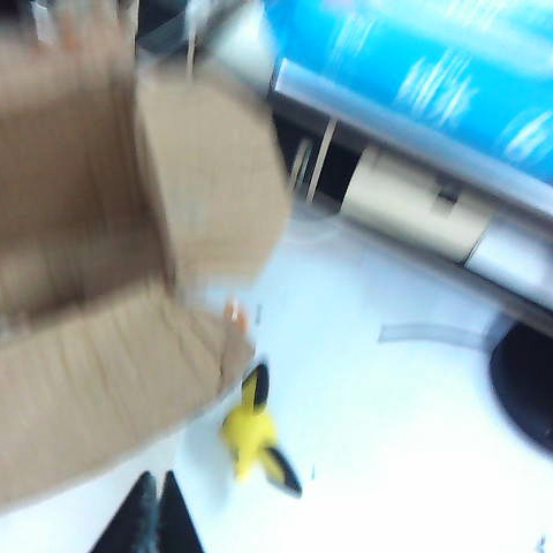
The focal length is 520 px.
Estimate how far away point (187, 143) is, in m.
0.238
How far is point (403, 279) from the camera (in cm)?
39.7
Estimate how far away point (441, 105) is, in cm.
28.3
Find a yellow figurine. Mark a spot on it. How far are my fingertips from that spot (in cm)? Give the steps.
Where the fingertips would meet: pixel (161, 478), depth ≈ 9.6 cm
Yellow figurine: pixel (248, 426), depth ≈ 27.7 cm
Forward = object depth − fingertip depth = 27.7 − 9.6 = 18.1 cm
Right of the fingertips ≈ 2.9 cm
Down from the fingertips ≈ 4.3 cm
Straight-line distance = √(forward² + right² + down²) = √(18.1² + 2.9² + 4.3²) = 18.8 cm
